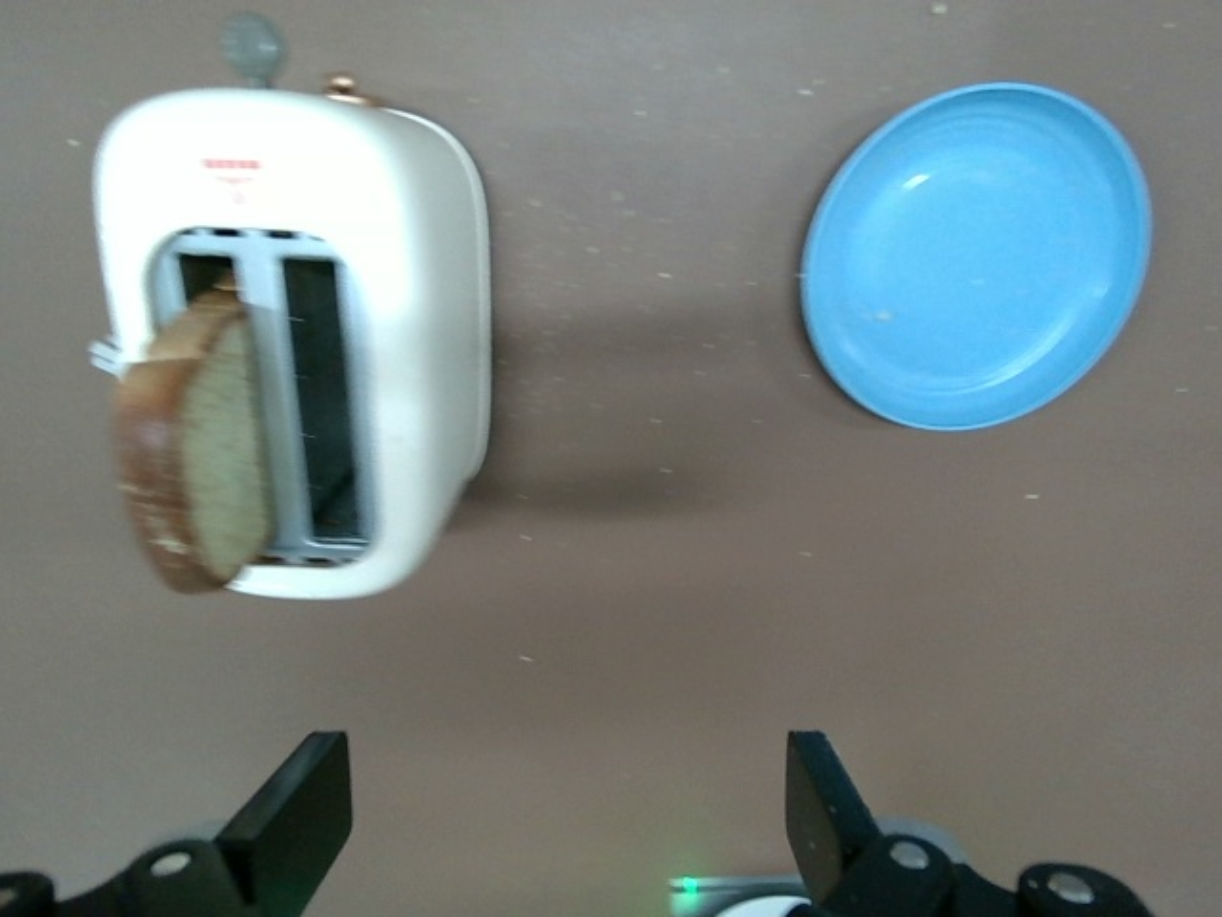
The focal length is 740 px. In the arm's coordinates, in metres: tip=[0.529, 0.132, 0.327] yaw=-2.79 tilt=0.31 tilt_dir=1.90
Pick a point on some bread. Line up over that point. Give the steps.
Bread: at (188, 428)
Where the gripper would land: (603, 362)
Gap right in the image: about -0.139 m
Gap up in the image: about 0.037 m, ignoring height (the point only appears below the landing spot because of the viewpoint)
Image right, in the arm's axes = (cos(yaw), sin(yaw)) = (cos(-2.79), sin(-2.79)) = (-0.939, -0.344)
Image up, in the arm's axes = (-sin(yaw), cos(yaw)) = (0.344, -0.939)
Move = gap right * image right + gap up * image up = -0.139 * (-0.939, -0.344) + 0.037 * (0.344, -0.939) = (0.143, 0.013) m
Target = tip + move = (0.529, 0.132) + (0.143, 0.013) = (0.672, 0.145) m
Distance to move = sqrt(0.143^2 + 0.013^2) = 0.144 m
Already lined up (within 0.02 m)? 0.144 >= 0.02, so no
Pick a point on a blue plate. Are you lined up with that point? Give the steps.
Blue plate: at (974, 262)
Where the gripper would land: (603, 362)
Gap right in the image: about 0.227 m
Gap up in the image: about 0.059 m
Image right, in the arm's axes = (cos(yaw), sin(yaw)) = (cos(-2.79), sin(-2.79)) = (-0.939, -0.344)
Image up, in the arm's axes = (-sin(yaw), cos(yaw)) = (0.344, -0.939)
Move = gap right * image right + gap up * image up = 0.227 * (-0.939, -0.344) + 0.059 * (0.344, -0.939) = (-0.193, -0.133) m
Target = tip + move = (0.529, 0.132) + (-0.193, -0.133) = (0.336, -0.001) m
Distance to move = sqrt((-0.193)^2 + (-0.133)^2) = 0.234 m
Lined up (within 0.02 m)? 0.234 >= 0.02, so no
